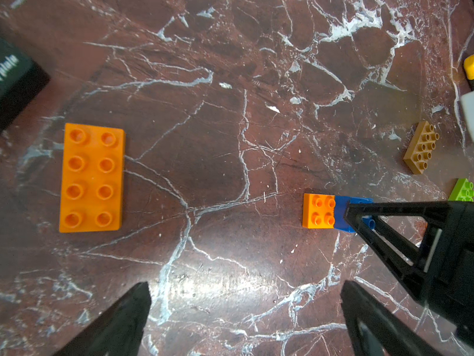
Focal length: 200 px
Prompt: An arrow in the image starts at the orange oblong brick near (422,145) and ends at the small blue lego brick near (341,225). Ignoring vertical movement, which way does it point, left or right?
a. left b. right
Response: a

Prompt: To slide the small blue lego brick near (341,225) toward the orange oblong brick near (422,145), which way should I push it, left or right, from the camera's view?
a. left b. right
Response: b

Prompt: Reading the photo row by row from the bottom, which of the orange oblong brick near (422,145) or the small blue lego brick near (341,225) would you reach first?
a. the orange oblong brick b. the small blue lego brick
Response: b

